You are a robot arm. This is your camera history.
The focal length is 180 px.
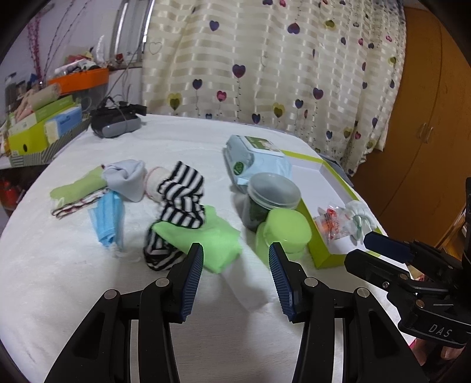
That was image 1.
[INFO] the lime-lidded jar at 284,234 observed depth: 17 centimetres
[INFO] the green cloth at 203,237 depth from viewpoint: 17 centimetres
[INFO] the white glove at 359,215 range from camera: 24 centimetres
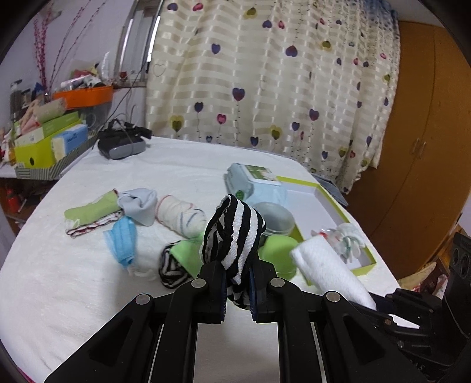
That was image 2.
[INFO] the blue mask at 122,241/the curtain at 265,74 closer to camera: The blue mask
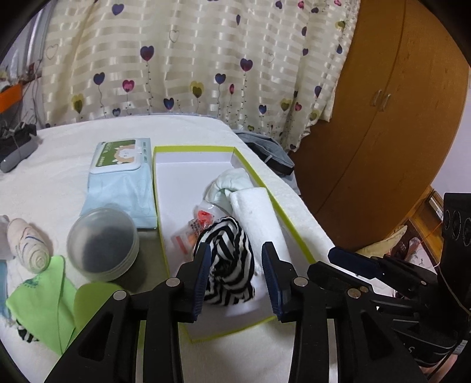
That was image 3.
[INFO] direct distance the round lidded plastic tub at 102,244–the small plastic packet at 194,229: 9 centimetres
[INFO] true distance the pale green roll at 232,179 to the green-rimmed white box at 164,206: 10 centimetres
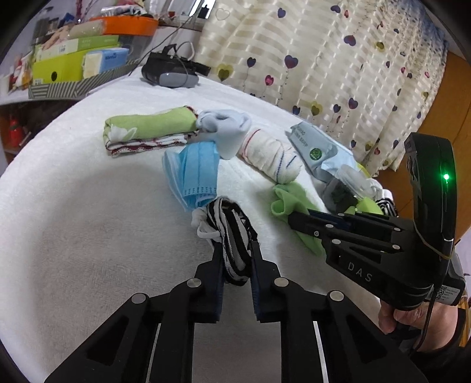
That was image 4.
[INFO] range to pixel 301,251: 17 centimetres
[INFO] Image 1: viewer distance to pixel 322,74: 67 centimetres
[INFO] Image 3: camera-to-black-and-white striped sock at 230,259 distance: 14 centimetres
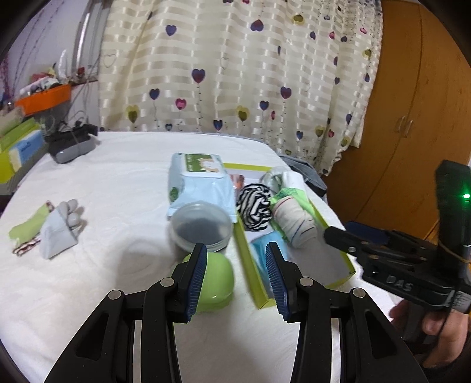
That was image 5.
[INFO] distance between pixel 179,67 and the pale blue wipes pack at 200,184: 60 centimetres
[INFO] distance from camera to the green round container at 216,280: 14 centimetres
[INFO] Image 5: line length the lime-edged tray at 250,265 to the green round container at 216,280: 7 centimetres
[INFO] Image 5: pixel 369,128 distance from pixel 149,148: 107 centimetres
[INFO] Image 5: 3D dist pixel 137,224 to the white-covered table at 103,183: 14 centimetres
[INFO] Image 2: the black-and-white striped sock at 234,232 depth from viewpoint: 10 centimetres
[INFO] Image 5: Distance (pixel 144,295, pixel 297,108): 95 centimetres
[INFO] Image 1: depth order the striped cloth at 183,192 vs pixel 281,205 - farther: Pixel 281,205
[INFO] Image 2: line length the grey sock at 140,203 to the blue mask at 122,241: 6 centimetres
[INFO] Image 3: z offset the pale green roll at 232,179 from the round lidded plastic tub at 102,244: 11 centimetres
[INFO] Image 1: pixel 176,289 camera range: 7 centimetres
